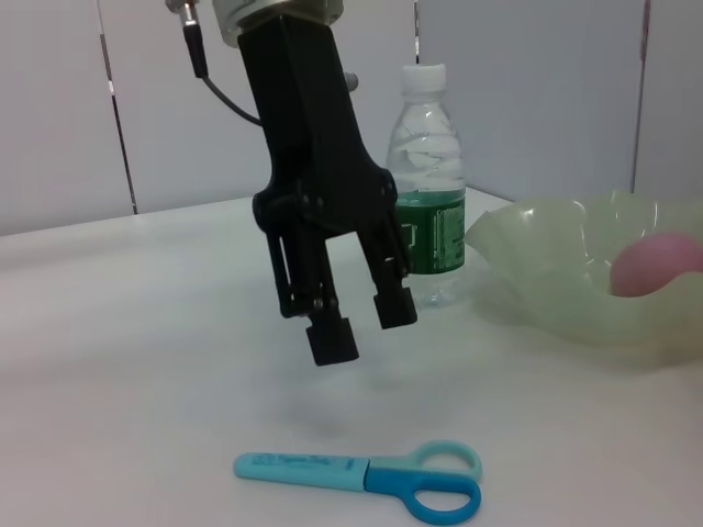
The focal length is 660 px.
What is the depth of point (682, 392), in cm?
39.0
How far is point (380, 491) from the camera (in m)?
0.316
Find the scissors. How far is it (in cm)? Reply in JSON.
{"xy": [403, 477], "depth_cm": 31.7}
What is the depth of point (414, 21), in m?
0.904
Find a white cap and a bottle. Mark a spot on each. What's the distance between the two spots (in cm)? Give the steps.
White cap: at (421, 79), depth ≈ 45.7 cm
Bottle: at (425, 165), depth ≈ 47.2 cm
Gap in the image plane ≈ 5.6 cm
Depth gap = 47.2 - 45.7 = 1.5 cm
Distance = sqrt(gap in the image plane^2 + depth gap^2) = sqrt(5.6^2 + 1.5^2) = 5.8 cm
